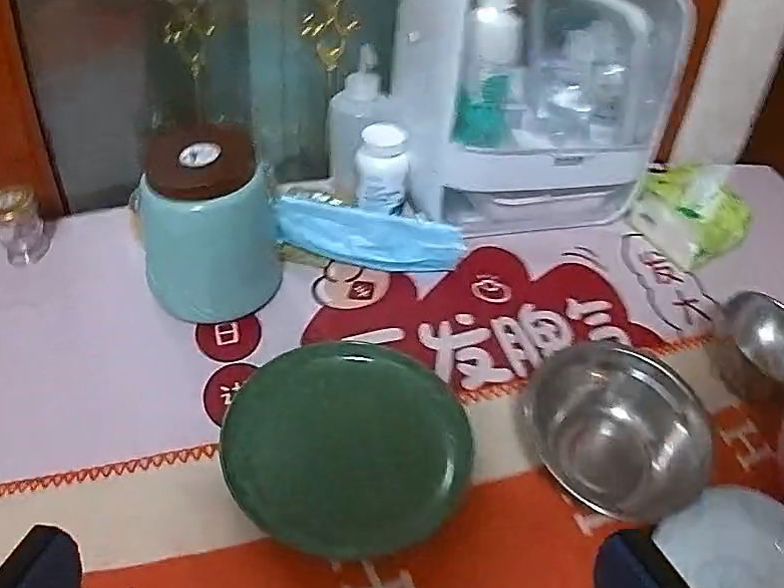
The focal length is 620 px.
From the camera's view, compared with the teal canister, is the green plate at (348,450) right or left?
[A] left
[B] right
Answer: [B]
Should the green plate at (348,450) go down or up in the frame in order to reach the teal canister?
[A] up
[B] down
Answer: [A]
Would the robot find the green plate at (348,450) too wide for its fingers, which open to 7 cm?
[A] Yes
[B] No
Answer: [A]
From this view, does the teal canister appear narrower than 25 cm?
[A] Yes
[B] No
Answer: [A]
